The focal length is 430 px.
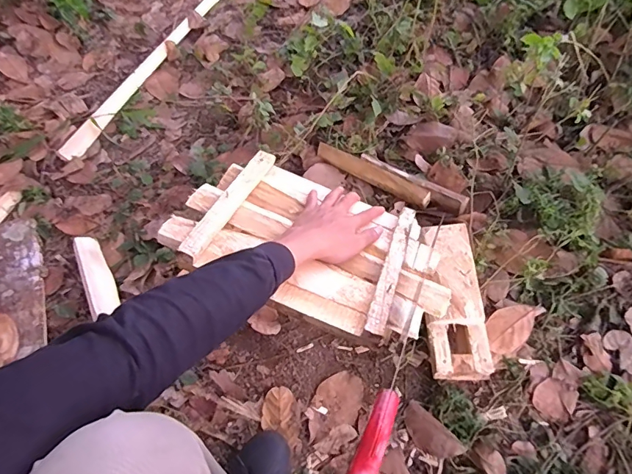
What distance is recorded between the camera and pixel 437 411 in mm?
708

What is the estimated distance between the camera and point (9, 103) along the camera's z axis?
3.337 feet

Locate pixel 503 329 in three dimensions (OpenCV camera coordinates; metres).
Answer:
(0.325, 0.161, 0.750)

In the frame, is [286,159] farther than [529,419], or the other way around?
[286,159]

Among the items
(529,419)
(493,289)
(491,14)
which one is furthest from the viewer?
(491,14)

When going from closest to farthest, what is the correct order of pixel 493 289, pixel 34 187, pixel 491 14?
pixel 493 289 → pixel 34 187 → pixel 491 14

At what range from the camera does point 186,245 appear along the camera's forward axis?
20.57 inches

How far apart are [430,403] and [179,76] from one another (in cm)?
96.6

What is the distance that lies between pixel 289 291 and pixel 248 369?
31.1cm

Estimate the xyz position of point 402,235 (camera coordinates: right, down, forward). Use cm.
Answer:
(12.3, -0.2, 61.8)

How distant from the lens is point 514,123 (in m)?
0.95

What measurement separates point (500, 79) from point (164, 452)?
104.3 cm

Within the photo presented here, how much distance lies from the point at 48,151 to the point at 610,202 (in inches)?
47.78

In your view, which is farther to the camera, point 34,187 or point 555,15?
point 555,15

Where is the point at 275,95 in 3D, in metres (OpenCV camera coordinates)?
(-0.098, -0.344, 1.056)

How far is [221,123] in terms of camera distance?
1025 mm

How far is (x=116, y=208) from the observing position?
924mm

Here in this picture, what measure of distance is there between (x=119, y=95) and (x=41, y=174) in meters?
0.27

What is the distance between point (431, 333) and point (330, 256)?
27.7cm

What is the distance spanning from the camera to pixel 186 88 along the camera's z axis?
1.11 meters

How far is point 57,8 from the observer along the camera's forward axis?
1.17 metres

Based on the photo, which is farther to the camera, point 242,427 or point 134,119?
point 134,119

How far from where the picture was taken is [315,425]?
2.343 ft
